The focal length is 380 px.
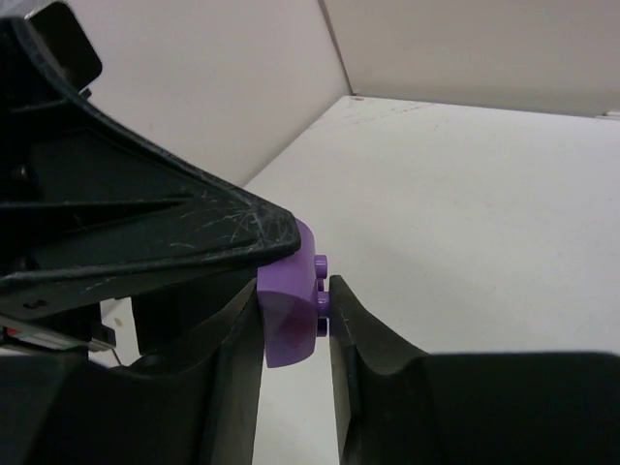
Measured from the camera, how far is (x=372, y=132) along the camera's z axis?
732mm

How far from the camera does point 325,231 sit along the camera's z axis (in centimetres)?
60.1

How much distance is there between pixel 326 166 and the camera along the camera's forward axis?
0.72 metres

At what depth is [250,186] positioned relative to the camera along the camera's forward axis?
784 millimetres

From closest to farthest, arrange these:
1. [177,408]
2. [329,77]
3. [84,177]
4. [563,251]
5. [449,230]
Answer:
[177,408] → [84,177] → [563,251] → [449,230] → [329,77]

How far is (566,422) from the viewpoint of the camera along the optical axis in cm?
3.0

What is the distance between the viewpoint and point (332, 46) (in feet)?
2.75

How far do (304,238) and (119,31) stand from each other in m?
0.62

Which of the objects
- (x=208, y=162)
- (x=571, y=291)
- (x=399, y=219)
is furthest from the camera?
(x=208, y=162)

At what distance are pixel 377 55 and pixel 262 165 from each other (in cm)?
32.4

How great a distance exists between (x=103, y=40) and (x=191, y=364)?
666mm

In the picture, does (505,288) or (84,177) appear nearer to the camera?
(84,177)

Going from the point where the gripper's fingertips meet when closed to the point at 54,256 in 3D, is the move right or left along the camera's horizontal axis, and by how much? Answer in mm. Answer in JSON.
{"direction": "left", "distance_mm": 67}

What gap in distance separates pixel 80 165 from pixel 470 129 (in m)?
0.62

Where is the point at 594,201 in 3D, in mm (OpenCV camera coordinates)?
(330, -39, 443)

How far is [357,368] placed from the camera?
63 mm

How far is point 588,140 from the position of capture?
1.656ft

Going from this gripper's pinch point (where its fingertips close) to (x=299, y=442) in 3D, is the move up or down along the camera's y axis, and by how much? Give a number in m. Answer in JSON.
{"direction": "down", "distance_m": 0.199}

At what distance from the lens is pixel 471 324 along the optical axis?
0.41 meters

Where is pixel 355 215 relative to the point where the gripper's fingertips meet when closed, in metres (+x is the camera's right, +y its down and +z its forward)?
(0.072, -0.050, 0.448)

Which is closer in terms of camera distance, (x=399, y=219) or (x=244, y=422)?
(x=244, y=422)

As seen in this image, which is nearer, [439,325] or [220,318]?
[220,318]

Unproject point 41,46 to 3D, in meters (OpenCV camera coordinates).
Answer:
(-0.090, -0.062, 0.125)

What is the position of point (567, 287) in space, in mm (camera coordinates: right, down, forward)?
(264, 54, 392)

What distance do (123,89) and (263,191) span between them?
0.29m

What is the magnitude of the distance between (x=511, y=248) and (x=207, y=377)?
0.46m

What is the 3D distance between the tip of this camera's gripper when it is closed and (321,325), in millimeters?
20
